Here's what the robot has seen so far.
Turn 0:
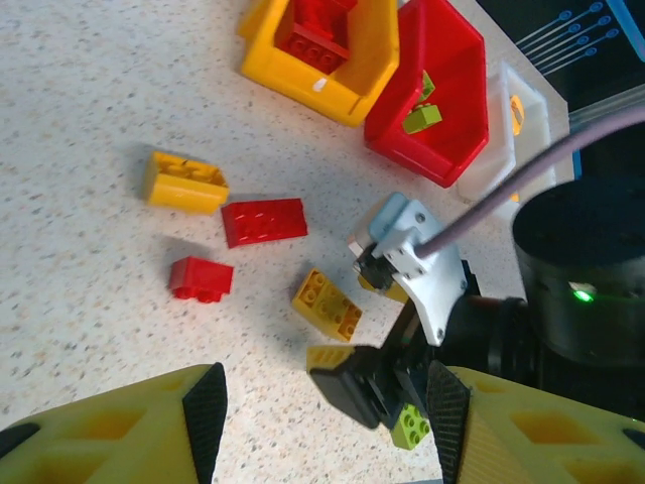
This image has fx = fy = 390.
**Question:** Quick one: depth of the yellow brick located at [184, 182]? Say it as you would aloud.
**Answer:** Two hundred forty-five millimetres

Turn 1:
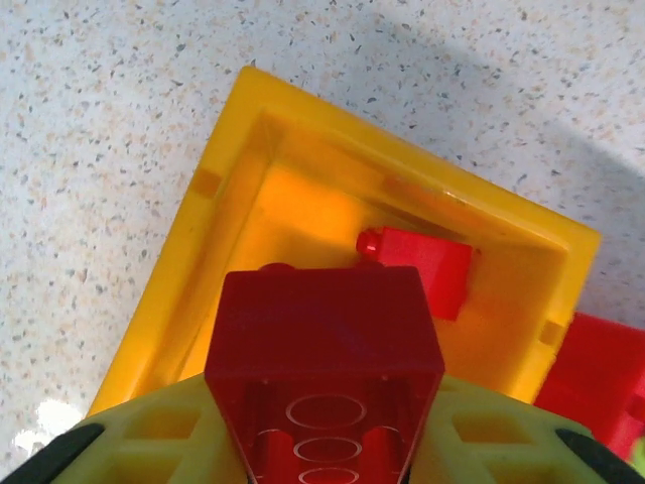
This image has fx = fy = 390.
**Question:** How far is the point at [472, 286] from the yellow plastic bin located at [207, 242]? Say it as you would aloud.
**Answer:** One hundred seven millimetres

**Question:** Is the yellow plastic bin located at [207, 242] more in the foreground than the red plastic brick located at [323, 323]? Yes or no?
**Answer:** No

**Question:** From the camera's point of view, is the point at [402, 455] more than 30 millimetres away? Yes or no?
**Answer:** Yes

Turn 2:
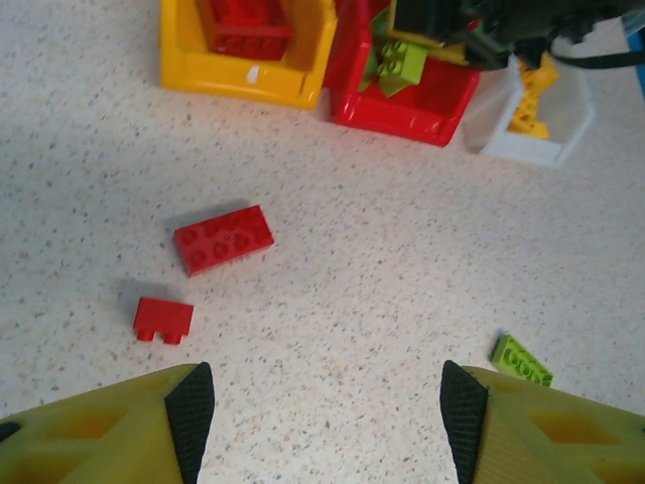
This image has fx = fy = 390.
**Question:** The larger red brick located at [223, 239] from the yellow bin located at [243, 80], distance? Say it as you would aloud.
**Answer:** One hundred twenty-one millimetres

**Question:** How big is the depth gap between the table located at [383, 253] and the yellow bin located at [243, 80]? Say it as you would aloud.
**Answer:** Fifty-five millimetres

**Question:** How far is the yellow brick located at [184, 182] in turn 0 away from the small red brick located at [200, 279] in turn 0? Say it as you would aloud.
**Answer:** Sixty-two millimetres

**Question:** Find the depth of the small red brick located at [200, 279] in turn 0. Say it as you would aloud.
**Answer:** Two hundred forty-six millimetres

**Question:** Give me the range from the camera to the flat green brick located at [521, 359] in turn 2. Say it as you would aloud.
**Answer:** Three hundred seventy millimetres

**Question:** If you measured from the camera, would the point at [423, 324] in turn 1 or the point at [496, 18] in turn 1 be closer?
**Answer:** The point at [423, 324] in turn 1

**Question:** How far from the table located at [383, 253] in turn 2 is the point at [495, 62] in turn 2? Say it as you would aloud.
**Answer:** One hundred seventy-one millimetres

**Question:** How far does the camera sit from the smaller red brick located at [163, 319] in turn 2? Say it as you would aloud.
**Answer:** Two hundred thirty-three millimetres

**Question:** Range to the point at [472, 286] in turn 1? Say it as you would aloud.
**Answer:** One hundred fifty-nine millimetres

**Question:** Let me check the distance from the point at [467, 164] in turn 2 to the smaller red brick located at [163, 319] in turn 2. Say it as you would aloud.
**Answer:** Three hundred forty millimetres

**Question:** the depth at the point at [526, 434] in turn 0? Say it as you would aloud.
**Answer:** Sixty-eight millimetres

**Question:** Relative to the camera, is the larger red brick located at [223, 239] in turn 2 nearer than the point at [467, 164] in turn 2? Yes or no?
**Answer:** Yes

